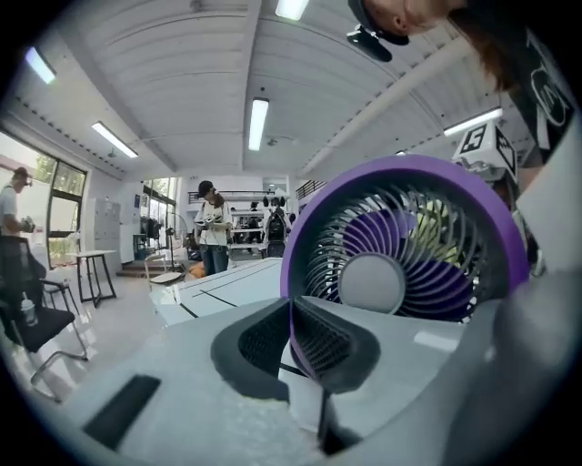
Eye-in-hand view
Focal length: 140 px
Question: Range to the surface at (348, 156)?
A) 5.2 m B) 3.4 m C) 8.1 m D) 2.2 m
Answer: B

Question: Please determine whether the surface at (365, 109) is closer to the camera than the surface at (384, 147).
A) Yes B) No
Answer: A

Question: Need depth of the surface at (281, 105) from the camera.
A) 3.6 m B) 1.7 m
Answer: B

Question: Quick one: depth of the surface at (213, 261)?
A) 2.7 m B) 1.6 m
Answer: B

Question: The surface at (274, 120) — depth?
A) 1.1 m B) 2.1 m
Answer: B

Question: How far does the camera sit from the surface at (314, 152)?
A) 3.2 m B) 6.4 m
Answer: A

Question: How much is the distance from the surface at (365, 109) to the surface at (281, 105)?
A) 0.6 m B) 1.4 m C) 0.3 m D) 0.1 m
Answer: B

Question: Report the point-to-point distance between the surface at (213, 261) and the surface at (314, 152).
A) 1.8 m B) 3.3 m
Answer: B

